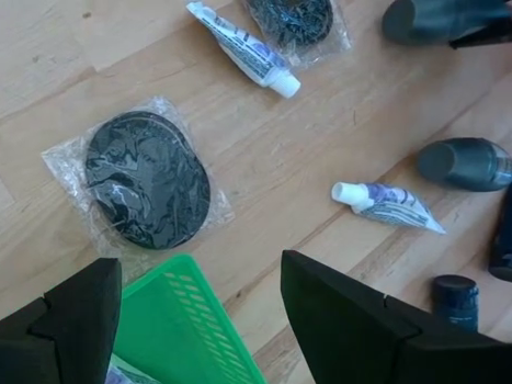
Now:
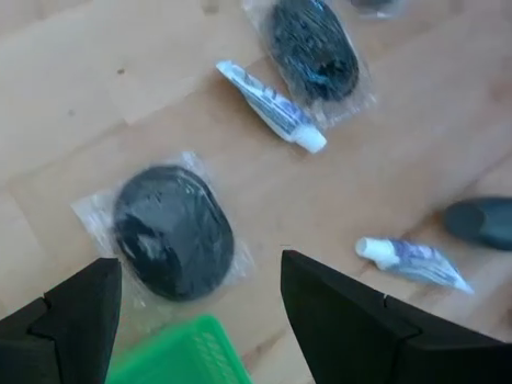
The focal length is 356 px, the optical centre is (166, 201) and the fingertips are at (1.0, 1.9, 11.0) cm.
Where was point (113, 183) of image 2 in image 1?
[83, 131]
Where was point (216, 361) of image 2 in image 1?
[194, 302]
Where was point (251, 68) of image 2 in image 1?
[222, 10]
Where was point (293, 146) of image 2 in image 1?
[266, 91]
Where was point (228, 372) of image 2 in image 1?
[207, 312]
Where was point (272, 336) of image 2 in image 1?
[252, 280]
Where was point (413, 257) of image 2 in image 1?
[387, 200]
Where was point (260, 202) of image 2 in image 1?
[235, 148]
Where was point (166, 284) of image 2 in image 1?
[141, 232]
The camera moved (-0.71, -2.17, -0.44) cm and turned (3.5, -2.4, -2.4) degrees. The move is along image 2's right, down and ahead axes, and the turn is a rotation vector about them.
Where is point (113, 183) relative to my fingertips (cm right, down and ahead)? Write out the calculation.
In image 1: (83, 131)
Lens distortion: small
With the camera's turn undone = (83, 131) rotated by (-3.5, 2.4, 2.4) degrees = (102, 151)
Parallax in y = 151 - 183 = -32 px
Pixels from centre = 151 - 201 = -50 px
Depth = (focal length * move down - pixels from centre * move ahead) / parallax = (356 * (-2.17) - (-50) * (-0.44)) / (-32) = (-772.52 - 22) / (-32) = -794.52 / (-32) = 24.8 cm
Right of the camera = (x - centre x) * depth / focal length = (113 - 166) * 24.8 / 356 = -3.7 cm
Down from the camera = (y - centre y) * depth / focal length = (183 - 201) * 24.8 / 356 = -1.3 cm
Offset = (right, down, depth) - fingertips = (-3.7, -1.3, 24.8) - (1.0, 1.9, 11.0) = (-4.7, -3.2, 13.8) cm
Is that point where the fingertips would close? no
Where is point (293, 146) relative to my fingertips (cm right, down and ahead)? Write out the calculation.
In image 1: (266, 91)
Lens distortion: small
With the camera's turn undone = (266, 91) rotated by (-3.5, 2.4, 2.4) degrees = (285, 118)
Parallax in y = 118 - 146 = -28 px
Pixels from centre = 118 - 201 = -83 px
Depth = (focal length * move down - pixels from centre * move ahead) / parallax = (356 * (-2.17) - (-83) * (-0.44)) / (-28) = (-772.52 - 36.52) / (-28) = -809.04 / (-28) = 28.9 cm
Right of the camera = (x - centre x) * depth / focal length = (293 - 166) * 28.9 / 356 = 10.3 cm
Down from the camera = (y - centre y) * depth / focal length = (146 - 201) * 28.9 / 356 = -4.5 cm
Offset = (right, down, depth) - fingertips = (10.3, -4.5, 28.9) - (1.0, 1.9, 11.0) = (9.3, -6.4, 17.9) cm
Is that point where the fingertips would close? no
